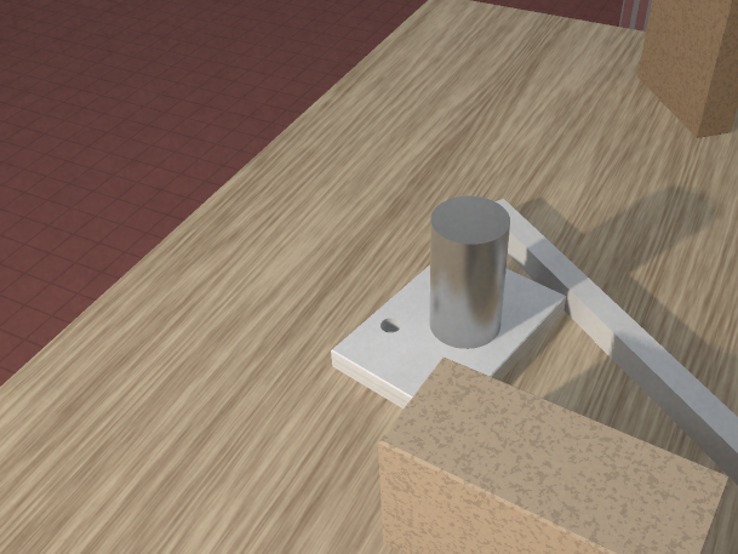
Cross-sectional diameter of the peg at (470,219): 30 millimeters
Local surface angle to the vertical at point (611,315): 90°
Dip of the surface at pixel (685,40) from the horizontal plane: 90°
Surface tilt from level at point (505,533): 90°
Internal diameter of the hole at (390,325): 9 millimeters
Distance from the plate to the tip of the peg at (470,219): 54 millimeters
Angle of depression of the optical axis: 41°
